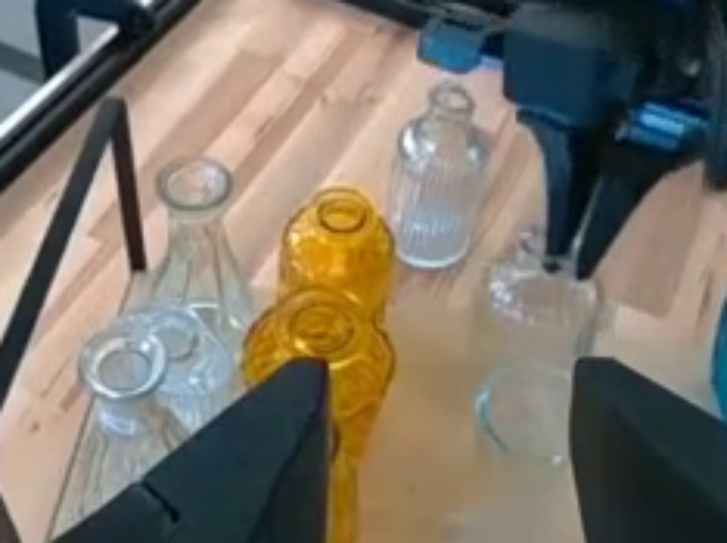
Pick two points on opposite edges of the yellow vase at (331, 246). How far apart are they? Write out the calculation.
Real size ≈ 5.8 cm
Edge pixels: (283, 233), (391, 262)
Size in pixels = √((391 − 283)² + (262 − 233)²) = 112 px
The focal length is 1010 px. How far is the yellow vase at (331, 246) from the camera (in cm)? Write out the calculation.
Distance from the camera = focal length × real size / size in pixels = 1010 × 5.8 / 112 = 52.3 cm
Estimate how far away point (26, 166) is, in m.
0.71
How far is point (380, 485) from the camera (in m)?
0.52
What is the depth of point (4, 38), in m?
2.11
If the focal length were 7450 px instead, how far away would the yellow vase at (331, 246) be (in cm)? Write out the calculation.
Distance from the camera = focal length × real size / size in pixels = 7450 × 5.8 / 112 = 385.8 cm
